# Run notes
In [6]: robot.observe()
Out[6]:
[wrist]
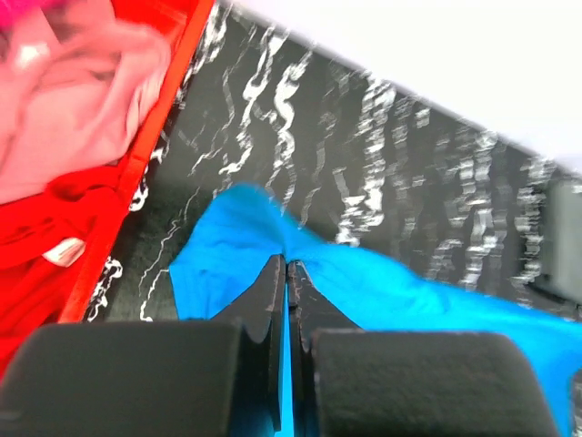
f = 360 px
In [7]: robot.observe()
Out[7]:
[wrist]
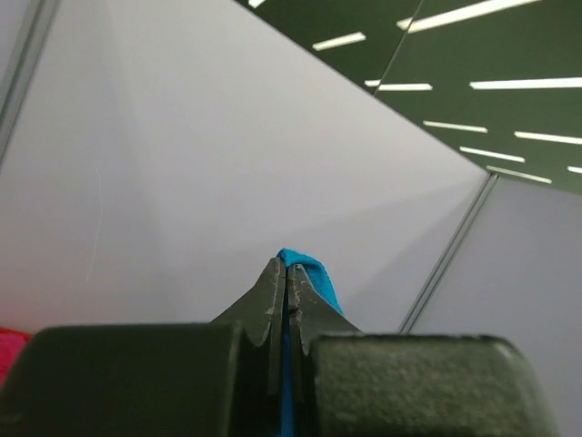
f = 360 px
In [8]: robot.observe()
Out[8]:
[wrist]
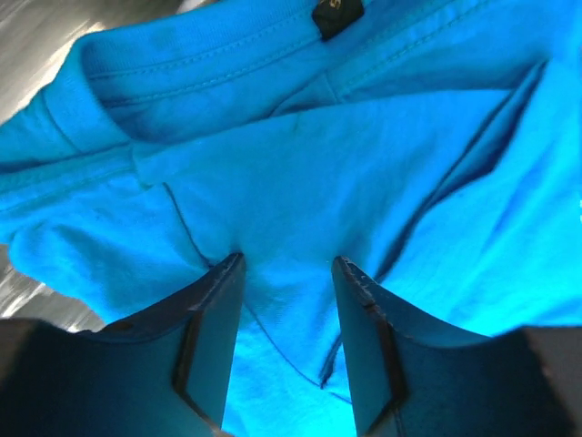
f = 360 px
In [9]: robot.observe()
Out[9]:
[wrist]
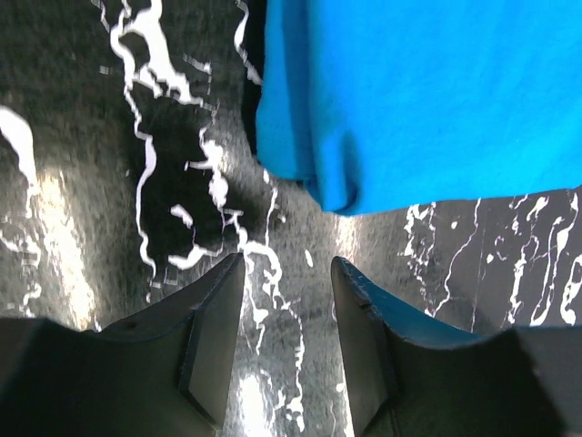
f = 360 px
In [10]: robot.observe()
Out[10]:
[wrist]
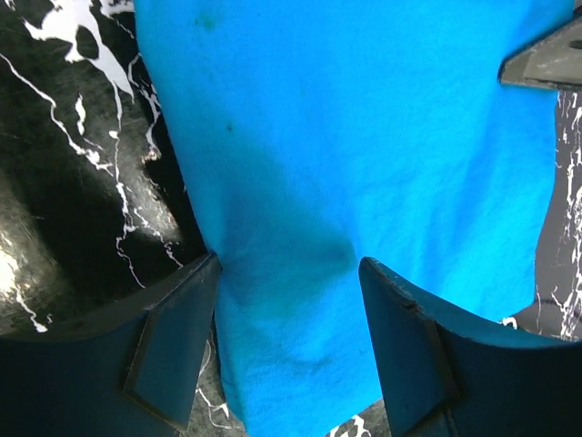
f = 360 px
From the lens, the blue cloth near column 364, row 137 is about 16.0 cm away.
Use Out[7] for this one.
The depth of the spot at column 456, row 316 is 106.6 cm.
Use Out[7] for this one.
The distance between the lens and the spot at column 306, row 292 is 10.0 cm.
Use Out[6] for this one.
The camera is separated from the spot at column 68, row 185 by 25.2 cm.
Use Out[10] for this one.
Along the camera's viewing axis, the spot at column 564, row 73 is 20.3 cm out.
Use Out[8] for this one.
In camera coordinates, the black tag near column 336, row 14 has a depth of 11.9 cm.
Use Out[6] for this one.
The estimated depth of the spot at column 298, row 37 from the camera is 46.2 cm.
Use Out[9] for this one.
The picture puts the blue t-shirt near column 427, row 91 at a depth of 14.4 cm.
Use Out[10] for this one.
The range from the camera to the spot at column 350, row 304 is 17.4 cm.
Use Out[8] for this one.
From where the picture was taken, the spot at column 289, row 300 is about 15.4 cm away.
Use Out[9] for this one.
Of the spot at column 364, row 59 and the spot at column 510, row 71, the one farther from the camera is the spot at column 510, row 71.
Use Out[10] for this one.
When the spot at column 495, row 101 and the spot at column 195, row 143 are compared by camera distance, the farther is the spot at column 495, row 101.
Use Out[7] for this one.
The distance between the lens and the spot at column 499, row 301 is 97.8 cm.
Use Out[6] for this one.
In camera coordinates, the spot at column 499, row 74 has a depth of 45.4 cm.
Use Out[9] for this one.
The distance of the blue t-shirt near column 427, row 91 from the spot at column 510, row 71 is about 5.3 cm.
